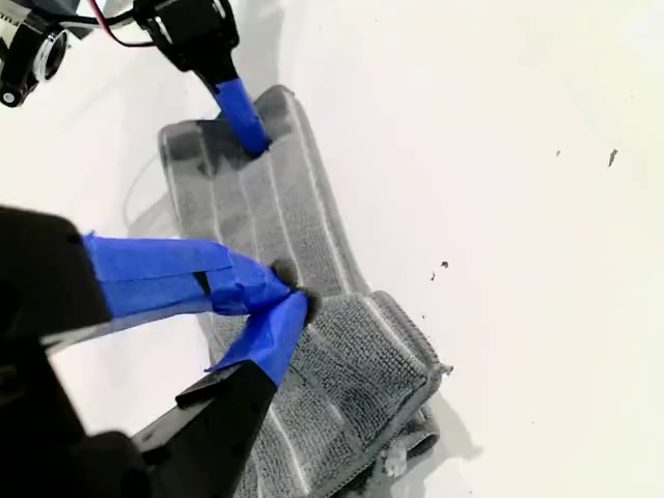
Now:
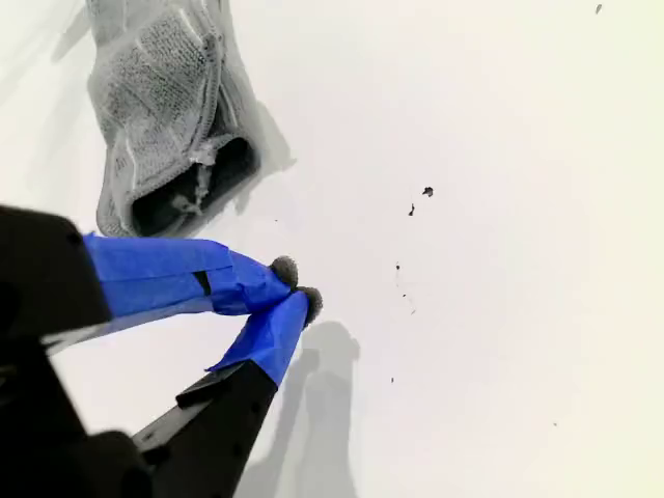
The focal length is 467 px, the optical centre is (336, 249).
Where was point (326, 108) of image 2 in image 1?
[361, 191]
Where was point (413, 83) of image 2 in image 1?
[429, 179]
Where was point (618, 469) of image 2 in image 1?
[572, 450]
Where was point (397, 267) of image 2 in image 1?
[421, 314]
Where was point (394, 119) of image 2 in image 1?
[415, 205]
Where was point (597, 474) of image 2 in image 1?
[558, 453]
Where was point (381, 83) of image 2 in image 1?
[404, 176]
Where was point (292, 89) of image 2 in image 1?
[332, 173]
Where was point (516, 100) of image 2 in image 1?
[503, 199]
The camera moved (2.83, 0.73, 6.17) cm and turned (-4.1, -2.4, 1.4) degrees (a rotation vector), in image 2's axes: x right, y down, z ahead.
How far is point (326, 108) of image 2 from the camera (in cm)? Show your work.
In image 1: (361, 191)
Lens distortion: small
Without the rotation = (361, 191) rotated by (4.1, 2.4, -1.4) degrees = (379, 156)
Disparity in x = 379 - 326 = 53 px
Pixels from centre = 379 - 336 = 43 px
Depth = (focal length * move right - pixels from centre * move ahead) / disparity = (467 * 2.83 - 43 * 6.17) / 53 = (1321.61 - 265.31) / 53 = 1056.3 / 53 = 19.9 cm
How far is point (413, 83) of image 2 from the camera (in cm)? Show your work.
In image 1: (429, 179)
Lens distortion: small
Without the rotation = (429, 179) rotated by (4.1, 2.4, -1.4) degrees = (449, 141)
Disparity in y = 141 - 83 = 58 px
Pixels from centre = 141 - 249 = -108 px
Depth = (focal length * move down - pixels from centre * move ahead) / disparity = (467 * 0.73 - (-108) * 6.17) / 58 = (340.91 - (-666.36)) / 58 = 1007.27 / 58 = 17.4 cm
